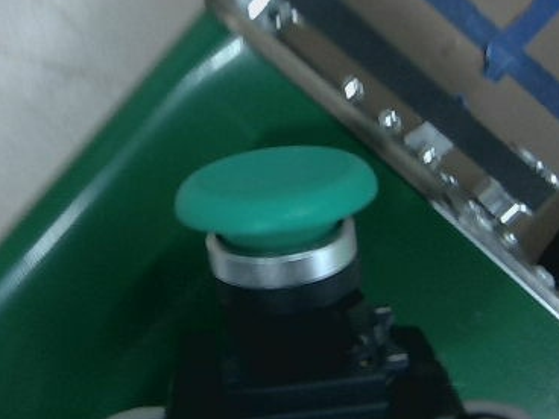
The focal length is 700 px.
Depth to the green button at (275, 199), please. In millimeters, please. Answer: roughly 143 mm
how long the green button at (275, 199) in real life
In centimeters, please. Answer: roughly 4.2 cm
